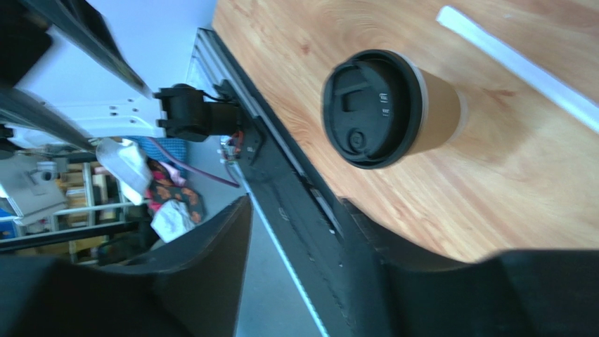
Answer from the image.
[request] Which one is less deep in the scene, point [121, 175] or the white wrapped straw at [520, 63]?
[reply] The white wrapped straw at [520, 63]
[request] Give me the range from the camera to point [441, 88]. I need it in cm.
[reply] 23.5 cm
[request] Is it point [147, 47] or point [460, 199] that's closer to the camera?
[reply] Point [460, 199]
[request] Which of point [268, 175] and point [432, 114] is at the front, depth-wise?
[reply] Point [432, 114]
